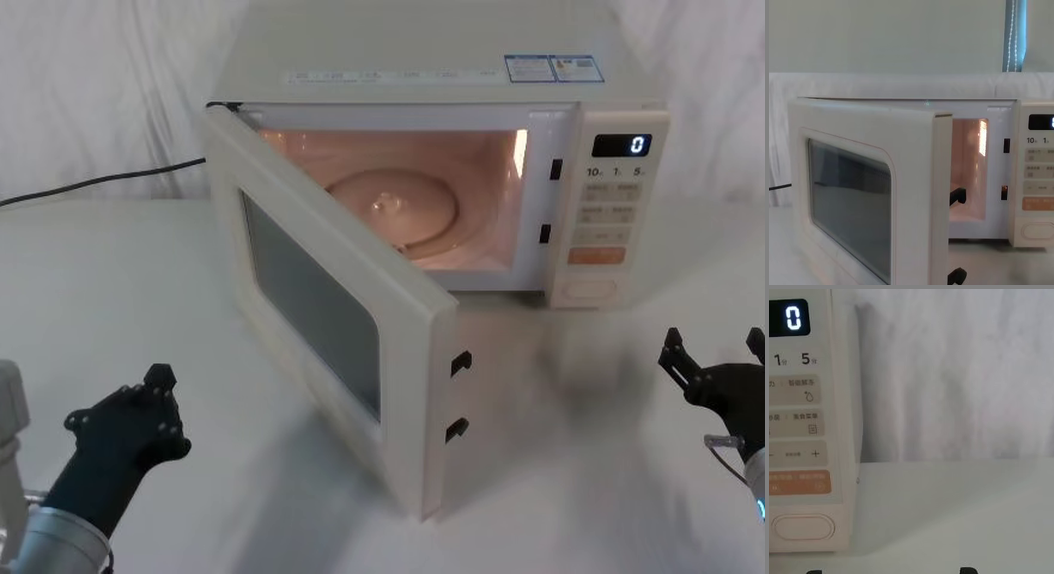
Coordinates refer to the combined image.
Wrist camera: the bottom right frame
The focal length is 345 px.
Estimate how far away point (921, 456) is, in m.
0.615
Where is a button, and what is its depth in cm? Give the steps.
Pixel: (802, 528)
Opposite edges: (772, 528), (834, 526)
Apparent span = √((834 − 772)² + (528 − 526)²) = 62 px
Physical span ≈ 5.6 cm
Distance = focal length × physical span / apparent span = 345 × 5.6 / 62 = 31.2 cm
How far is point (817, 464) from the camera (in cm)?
28.4
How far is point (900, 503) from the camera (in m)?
0.423
